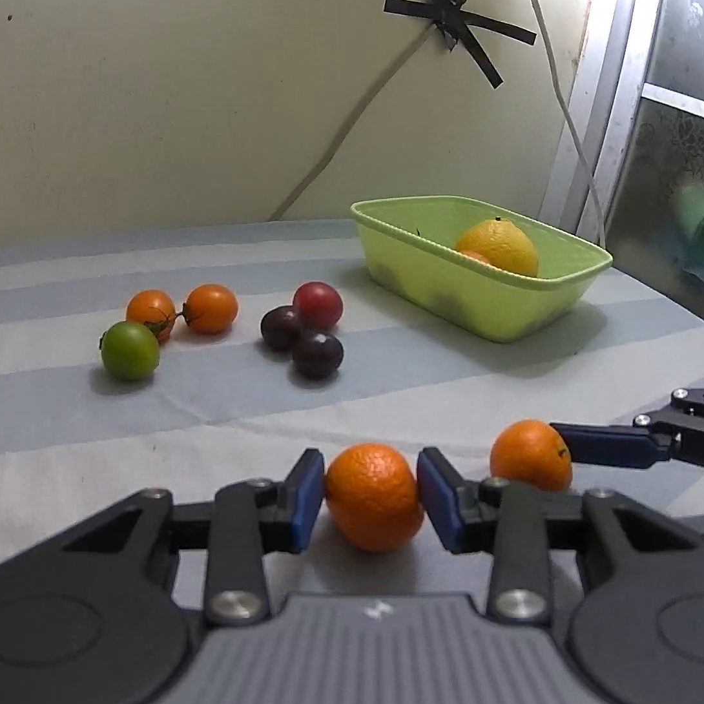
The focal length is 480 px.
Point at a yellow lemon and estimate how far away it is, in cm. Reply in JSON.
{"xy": [497, 246], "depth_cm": 32.6}
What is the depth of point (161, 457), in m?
0.179
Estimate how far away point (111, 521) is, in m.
0.081
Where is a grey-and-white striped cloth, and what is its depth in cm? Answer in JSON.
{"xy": [11, 422], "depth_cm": 17.1}
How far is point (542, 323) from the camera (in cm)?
32.1
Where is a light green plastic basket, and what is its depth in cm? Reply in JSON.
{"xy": [496, 306], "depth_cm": 28.6}
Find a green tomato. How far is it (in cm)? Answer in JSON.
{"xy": [129, 351], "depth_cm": 20.4}
